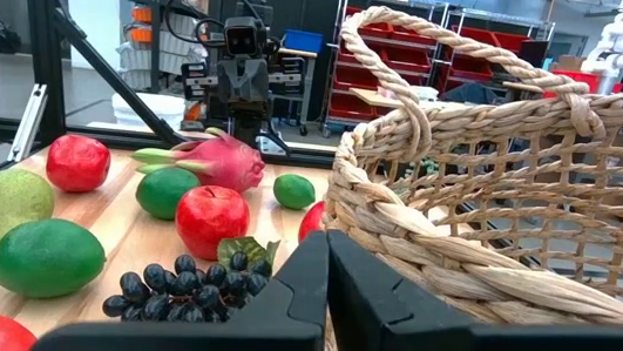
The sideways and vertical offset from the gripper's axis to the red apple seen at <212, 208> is 8.8 centimeters left and 11.0 centimeters down.
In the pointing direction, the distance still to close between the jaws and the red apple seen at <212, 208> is 26.2 centimeters.
